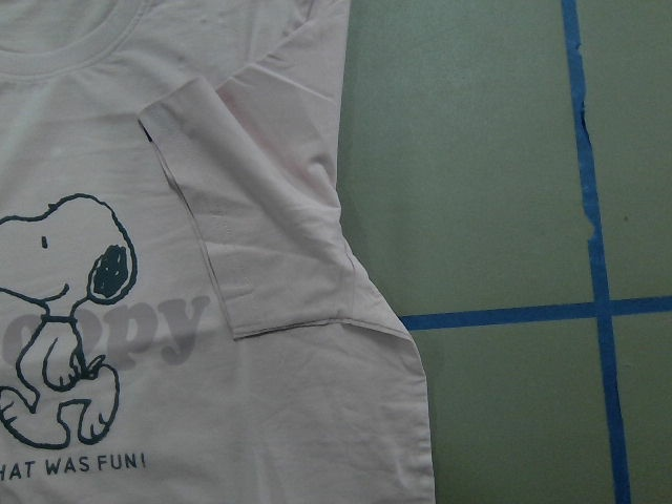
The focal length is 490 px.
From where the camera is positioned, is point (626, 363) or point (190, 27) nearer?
point (626, 363)

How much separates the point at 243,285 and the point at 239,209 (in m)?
0.051

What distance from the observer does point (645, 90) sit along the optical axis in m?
0.323

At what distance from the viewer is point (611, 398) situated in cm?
31.0

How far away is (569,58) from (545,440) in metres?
0.254

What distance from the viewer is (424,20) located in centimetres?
33.5

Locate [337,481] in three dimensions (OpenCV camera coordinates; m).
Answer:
(0.000, 0.150, 0.315)

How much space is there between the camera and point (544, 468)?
1.014 ft

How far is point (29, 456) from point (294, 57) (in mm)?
326

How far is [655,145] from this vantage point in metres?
0.320

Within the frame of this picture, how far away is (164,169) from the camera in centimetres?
33.6

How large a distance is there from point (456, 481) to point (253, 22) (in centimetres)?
33.8

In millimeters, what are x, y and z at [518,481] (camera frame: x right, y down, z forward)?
(115, 148, 309)

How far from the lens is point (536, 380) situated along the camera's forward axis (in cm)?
31.3

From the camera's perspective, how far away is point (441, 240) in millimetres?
323

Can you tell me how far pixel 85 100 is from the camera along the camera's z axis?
34.3cm

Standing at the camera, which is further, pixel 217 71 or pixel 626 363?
pixel 217 71

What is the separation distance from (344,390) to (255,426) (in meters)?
0.064

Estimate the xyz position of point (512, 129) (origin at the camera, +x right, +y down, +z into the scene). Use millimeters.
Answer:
(118, -81, 327)

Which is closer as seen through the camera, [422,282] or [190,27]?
[422,282]

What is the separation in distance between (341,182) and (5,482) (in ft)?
0.994
